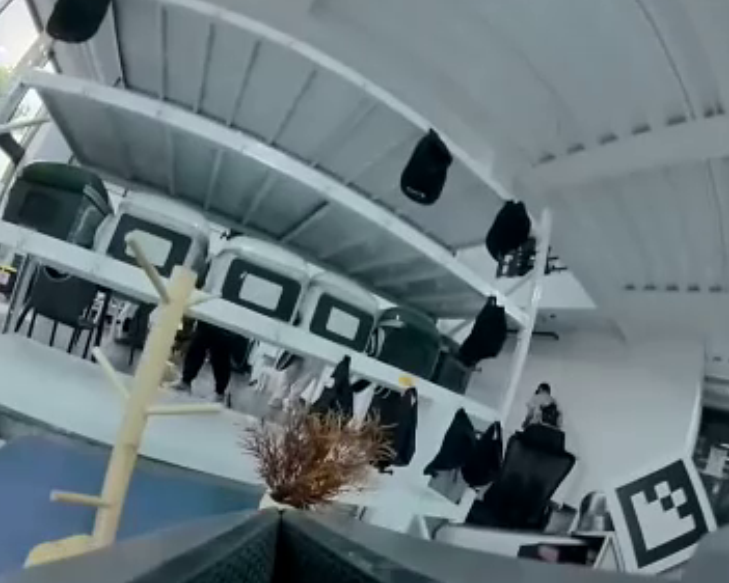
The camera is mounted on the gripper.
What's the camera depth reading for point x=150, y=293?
The camera is 59.4 centimeters from point x=150, y=293.

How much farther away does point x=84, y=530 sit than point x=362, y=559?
By about 13.6 centimeters.

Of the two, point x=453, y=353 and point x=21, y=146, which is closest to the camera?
I'd say point x=453, y=353.

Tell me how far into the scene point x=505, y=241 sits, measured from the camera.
It's 118.3 centimeters away.

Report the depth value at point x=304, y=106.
Depth: 113.4 centimeters.

